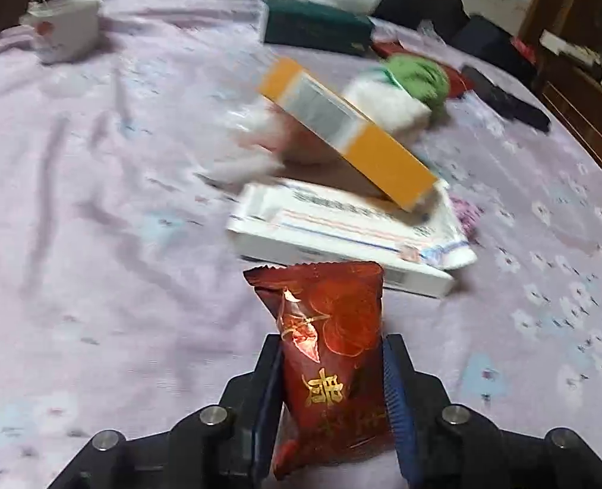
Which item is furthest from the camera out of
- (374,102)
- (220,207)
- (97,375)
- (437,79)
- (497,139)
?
(497,139)

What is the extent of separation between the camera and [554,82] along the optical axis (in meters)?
0.966

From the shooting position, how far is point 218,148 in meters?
0.196

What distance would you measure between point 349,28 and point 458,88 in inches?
6.36

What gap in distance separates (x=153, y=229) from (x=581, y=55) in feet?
4.249

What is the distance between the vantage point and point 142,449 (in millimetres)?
68

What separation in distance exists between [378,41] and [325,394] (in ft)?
1.725

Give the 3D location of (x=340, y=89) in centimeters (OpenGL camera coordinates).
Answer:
(3.7, 15.8, -34.6)

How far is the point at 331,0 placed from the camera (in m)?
0.410

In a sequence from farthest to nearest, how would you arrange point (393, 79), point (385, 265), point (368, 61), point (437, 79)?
point (368, 61)
point (437, 79)
point (393, 79)
point (385, 265)

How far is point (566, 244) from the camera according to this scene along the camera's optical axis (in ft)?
0.813

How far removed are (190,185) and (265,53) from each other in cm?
26.4

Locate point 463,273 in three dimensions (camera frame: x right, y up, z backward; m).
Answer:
(0.095, -0.017, -0.199)

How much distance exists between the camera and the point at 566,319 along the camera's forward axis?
0.622 feet

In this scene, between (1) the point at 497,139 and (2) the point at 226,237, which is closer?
(2) the point at 226,237

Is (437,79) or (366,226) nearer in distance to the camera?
(366,226)

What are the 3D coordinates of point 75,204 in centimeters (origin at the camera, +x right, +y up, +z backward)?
(-12.8, 2.3, -17.8)

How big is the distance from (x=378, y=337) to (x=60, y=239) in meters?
0.161

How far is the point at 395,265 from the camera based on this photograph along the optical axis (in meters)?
0.173

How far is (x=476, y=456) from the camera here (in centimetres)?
5.8

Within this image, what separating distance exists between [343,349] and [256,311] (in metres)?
0.064

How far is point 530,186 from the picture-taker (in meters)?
0.300

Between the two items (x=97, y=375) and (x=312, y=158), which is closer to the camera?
(x=97, y=375)
